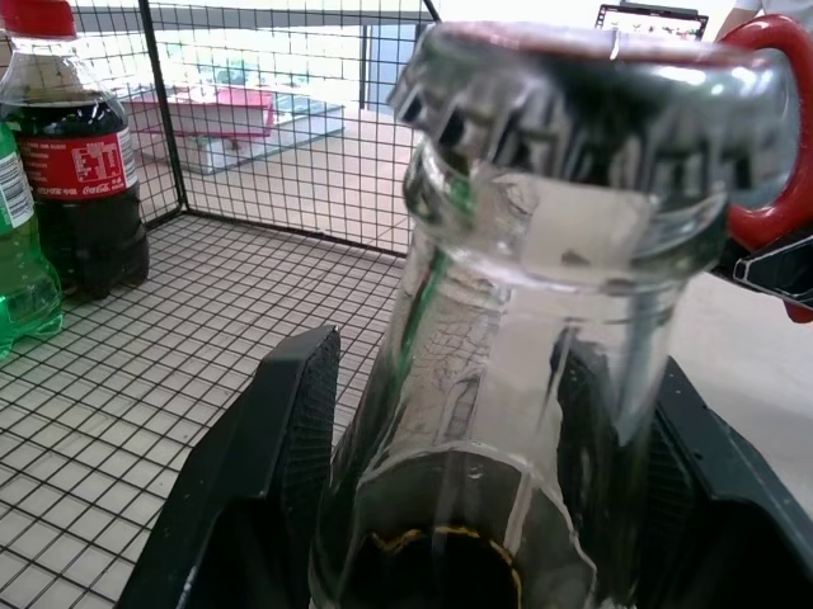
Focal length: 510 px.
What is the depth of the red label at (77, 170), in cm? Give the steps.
True size: about 3.1 cm
Edge pixels: (75, 139), (79, 198)
Size in the image = sqrt((79 - 75)^2 + (198 - 139)^2) = 59 px
Distance from the camera = focal length * true size / size in the image = 510 * 3.1 / 59 = 26.8 cm
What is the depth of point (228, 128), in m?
0.512
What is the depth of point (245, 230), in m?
0.414
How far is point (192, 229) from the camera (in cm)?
40.8
